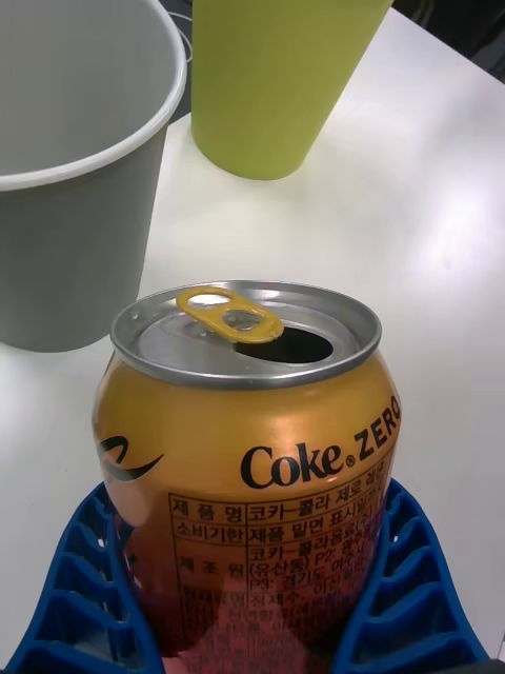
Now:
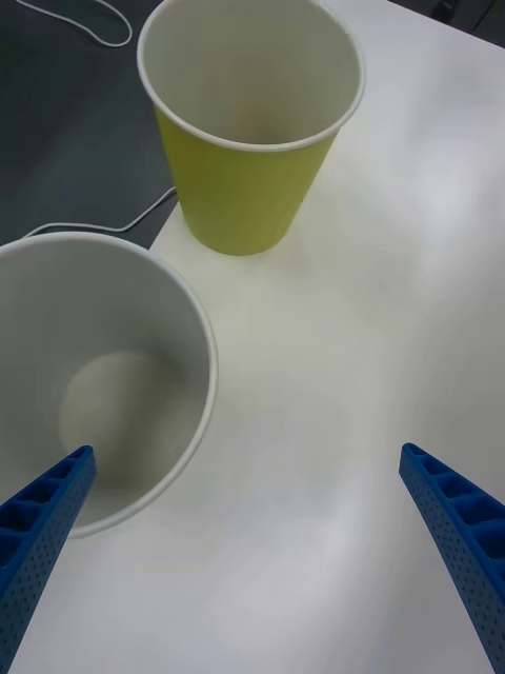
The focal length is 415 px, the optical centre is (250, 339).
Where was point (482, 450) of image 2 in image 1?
[460, 446]
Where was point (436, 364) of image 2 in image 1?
[423, 342]
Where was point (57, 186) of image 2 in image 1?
hidden
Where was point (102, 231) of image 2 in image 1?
hidden
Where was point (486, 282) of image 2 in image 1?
[490, 283]
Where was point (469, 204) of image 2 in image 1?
[484, 210]
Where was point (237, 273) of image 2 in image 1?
[230, 191]
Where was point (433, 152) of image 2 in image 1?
[456, 157]
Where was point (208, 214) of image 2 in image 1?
[218, 92]
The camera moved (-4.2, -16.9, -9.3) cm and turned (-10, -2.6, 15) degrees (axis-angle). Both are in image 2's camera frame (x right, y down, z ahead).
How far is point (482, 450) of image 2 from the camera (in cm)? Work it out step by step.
In image 1: (460, 446)
Lens distortion: small
Without the rotation = (460, 446) rotated by (10, 2.6, -15) degrees = (492, 314)
Parallax in y = 314 - 450 = -136 px
Pixels from centre = 314 - 339 = -25 px
Depth = (focal length * move down - pixels from centre * move ahead) / parallax = (415 * (-16.9) - (-25) * (-9.3)) / (-136) = (-7013.5 - 232.5) / (-136) = -7246 / (-136) = 53.3 cm
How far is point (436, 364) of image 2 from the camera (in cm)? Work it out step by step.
In image 1: (423, 342)
Lens distortion: small
Without the rotation = (423, 342) rotated by (10, 2.6, -15) degrees = (435, 219)
Parallax in y = 219 - 364 = -145 px
Pixels from centre = 219 - 339 = -120 px
Depth = (focal length * move down - pixels from centre * move ahead) / parallax = (415 * (-16.9) - (-120) * (-9.3)) / (-145) = (-7013.5 - 1116) / (-145) = -8129.5 / (-145) = 56.1 cm
